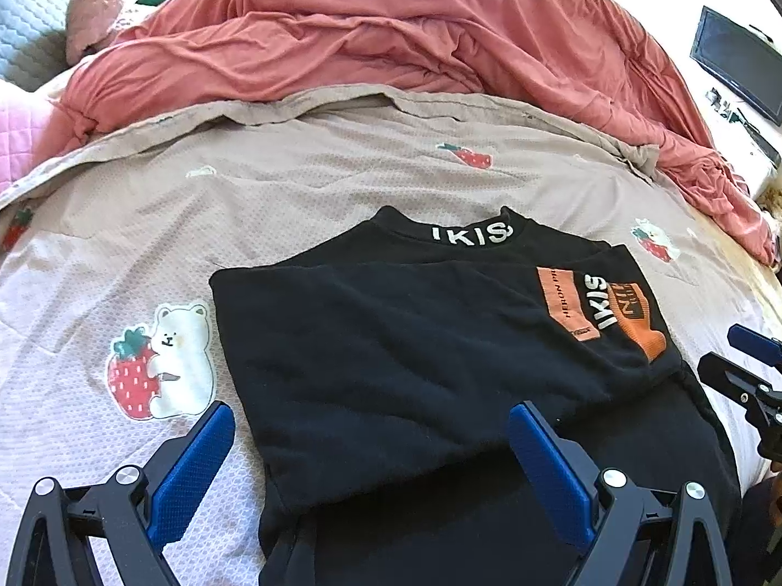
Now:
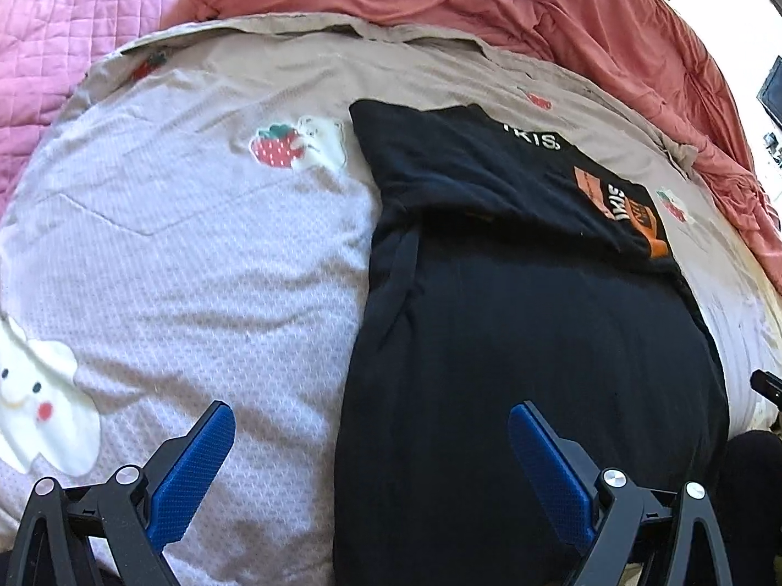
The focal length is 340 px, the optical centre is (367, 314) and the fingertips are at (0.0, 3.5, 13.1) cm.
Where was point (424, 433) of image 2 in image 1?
out of view
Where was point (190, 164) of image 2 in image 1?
[53, 412]
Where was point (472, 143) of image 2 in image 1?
[379, 316]
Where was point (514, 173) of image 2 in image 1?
[451, 353]
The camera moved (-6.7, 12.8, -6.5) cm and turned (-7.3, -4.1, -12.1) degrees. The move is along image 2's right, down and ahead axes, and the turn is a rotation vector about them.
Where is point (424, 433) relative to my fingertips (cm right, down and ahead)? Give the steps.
In image 1: out of view, so can't triangulate
Estimated depth ≈ 15.0 cm
Right of the camera ≈ 2.6 cm
Down from the camera ≈ 5.5 cm
Offset = (right, down, depth) − fingertips = (2.6, 5.5, 15.0) − (0.0, 3.5, 13.1) = (2.6, 2.0, 1.9) cm
Is that point where the fingertips would close? no
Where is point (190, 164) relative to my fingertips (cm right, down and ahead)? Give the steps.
In image 1: (53, 412)
Lens distortion: too large to triangulate
Estimated depth ≈ 23.7 cm
Right of the camera ≈ -14.9 cm
Down from the camera ≈ -12.6 cm
Offset = (right, down, depth) − fingertips = (-14.9, -12.6, 23.7) − (0.0, 3.5, 13.1) = (-14.9, -16.1, 10.6) cm
Is that point where the fingertips would close? no
